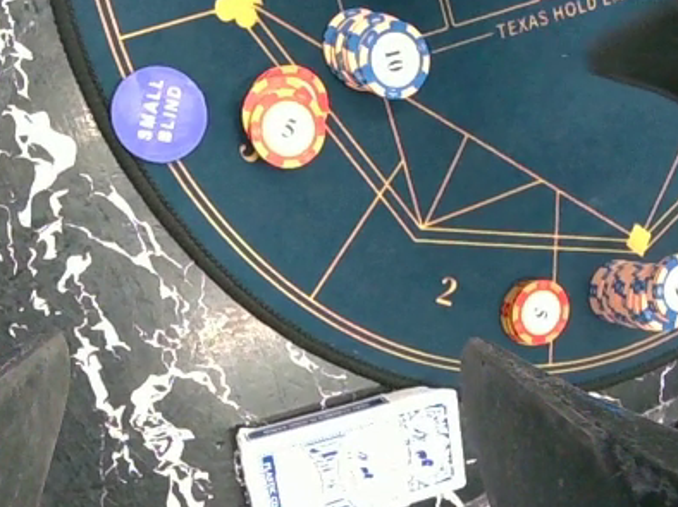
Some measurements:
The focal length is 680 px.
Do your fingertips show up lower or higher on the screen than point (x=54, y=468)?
In the image, the fingertips appear higher than point (x=54, y=468).
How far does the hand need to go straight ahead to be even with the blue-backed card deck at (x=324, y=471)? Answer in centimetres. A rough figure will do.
7 centimetres forward.
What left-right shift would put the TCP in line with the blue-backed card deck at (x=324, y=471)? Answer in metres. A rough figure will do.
Maybe 0.03 metres to the right.
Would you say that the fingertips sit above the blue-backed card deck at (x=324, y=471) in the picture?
Yes.
